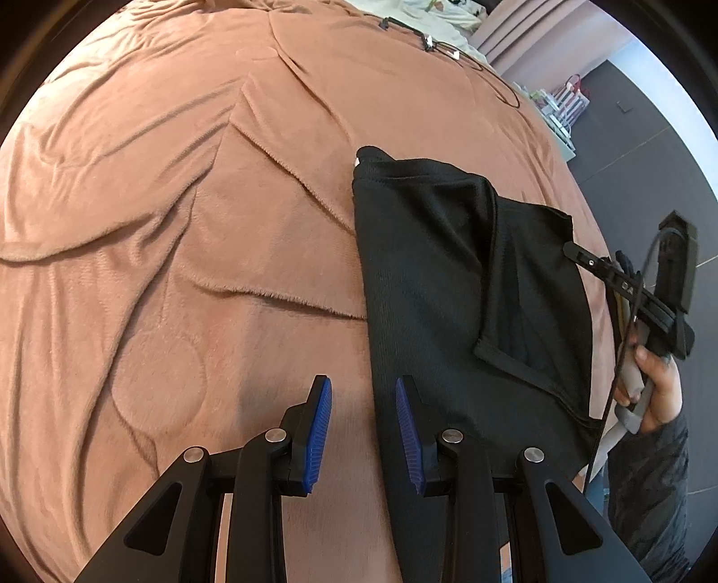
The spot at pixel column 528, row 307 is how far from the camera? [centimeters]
18.7 centimeters
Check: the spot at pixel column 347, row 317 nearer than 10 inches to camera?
yes
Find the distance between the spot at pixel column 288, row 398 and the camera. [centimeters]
12.5 centimeters
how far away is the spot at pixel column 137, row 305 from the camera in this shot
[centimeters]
10.5 centimeters
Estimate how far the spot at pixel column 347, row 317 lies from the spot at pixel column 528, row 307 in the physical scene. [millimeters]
143 millimeters
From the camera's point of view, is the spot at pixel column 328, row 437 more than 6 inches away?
no
